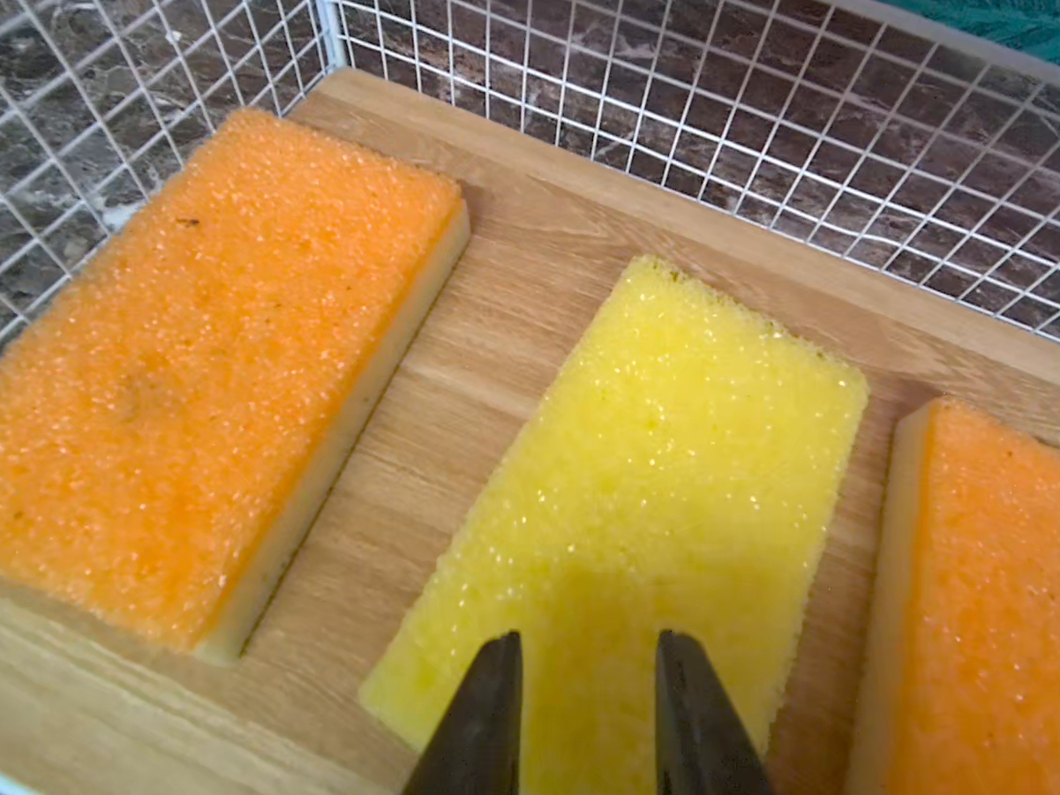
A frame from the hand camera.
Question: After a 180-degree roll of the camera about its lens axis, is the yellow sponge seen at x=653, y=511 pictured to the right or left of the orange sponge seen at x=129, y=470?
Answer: Left

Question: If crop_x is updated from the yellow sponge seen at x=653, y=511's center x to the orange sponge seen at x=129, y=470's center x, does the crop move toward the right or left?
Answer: Left

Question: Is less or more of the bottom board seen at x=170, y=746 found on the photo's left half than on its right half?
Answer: More

